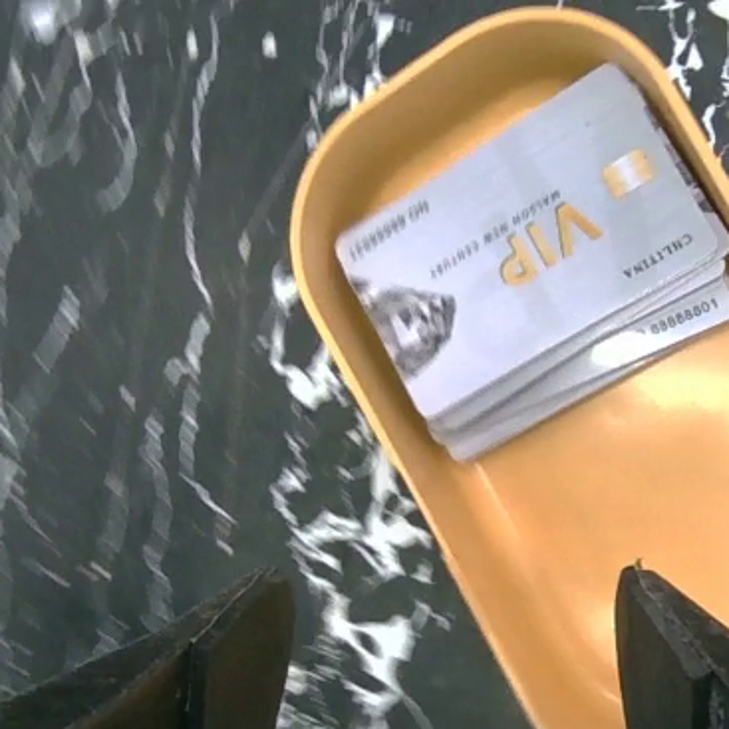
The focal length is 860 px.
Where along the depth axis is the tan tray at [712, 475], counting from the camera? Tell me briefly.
The depth is 235 millimeters.
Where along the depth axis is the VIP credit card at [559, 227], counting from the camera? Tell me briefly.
The depth is 214 millimeters.
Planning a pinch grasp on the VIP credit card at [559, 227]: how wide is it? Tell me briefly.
About 54 millimeters.
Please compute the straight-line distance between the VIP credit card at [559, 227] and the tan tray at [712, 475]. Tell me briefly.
approx 78 millimeters
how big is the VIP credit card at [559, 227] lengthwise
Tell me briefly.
Probably 85 millimeters.
